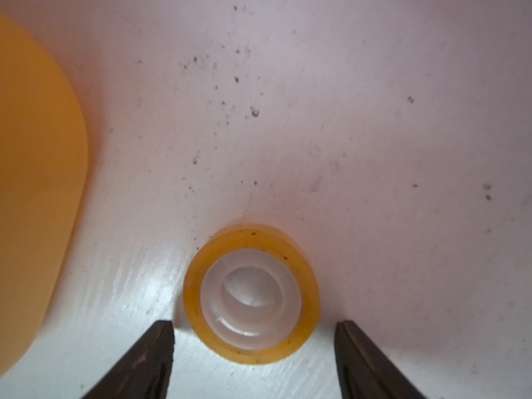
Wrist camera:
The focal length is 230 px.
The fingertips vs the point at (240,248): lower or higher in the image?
In the image, the fingertips appear lower than the point at (240,248).
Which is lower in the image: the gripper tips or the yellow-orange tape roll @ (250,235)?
The gripper tips are lower in the image.
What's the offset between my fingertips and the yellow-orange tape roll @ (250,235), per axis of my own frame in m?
Go 0.005 m left, 0.039 m up and 0.010 m forward.
